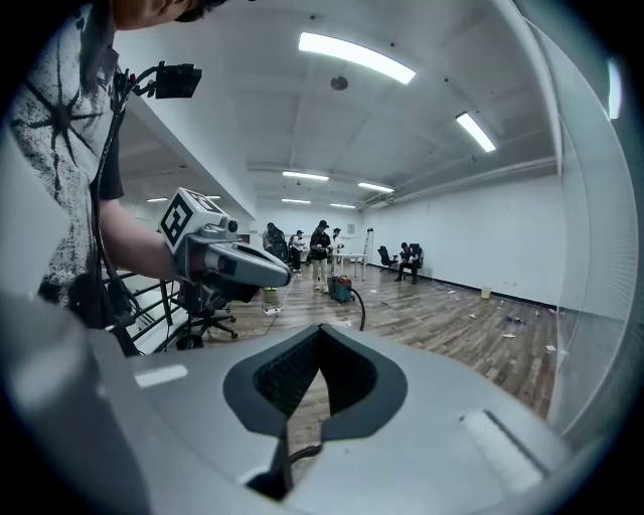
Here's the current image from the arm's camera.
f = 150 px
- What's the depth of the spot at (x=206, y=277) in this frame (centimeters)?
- 16.7 centimeters.
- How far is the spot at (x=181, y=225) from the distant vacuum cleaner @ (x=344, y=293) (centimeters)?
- 268.4 centimeters.
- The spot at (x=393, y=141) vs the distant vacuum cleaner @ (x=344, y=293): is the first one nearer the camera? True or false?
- False.
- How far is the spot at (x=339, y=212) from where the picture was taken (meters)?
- 6.587 meters.
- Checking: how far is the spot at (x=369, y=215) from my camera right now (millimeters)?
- 7021 millimeters.
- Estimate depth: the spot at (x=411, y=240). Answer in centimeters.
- 493.1 centimeters.
